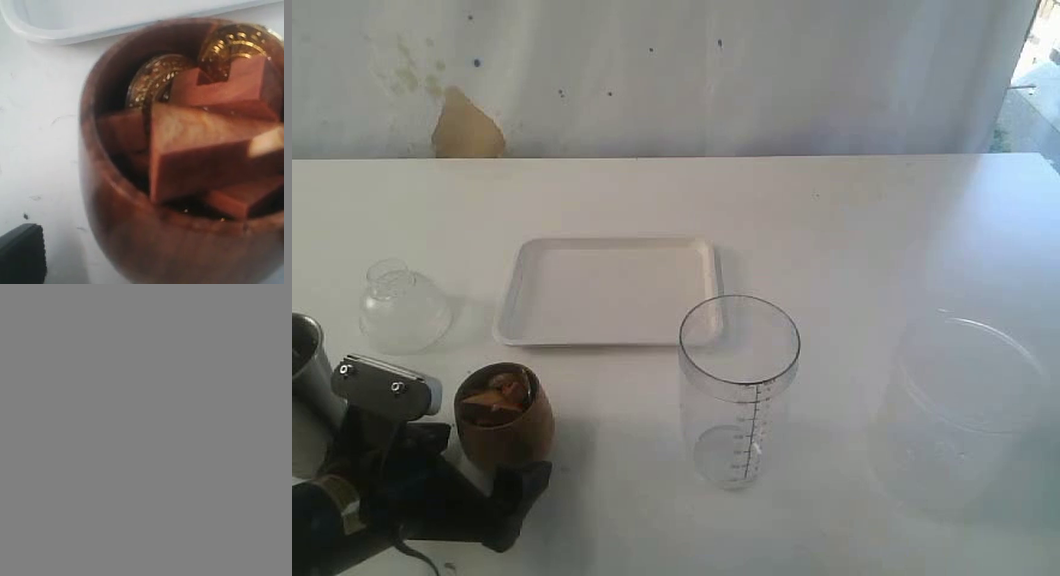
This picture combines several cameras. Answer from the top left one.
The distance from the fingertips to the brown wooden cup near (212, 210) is 4.9 centimeters.
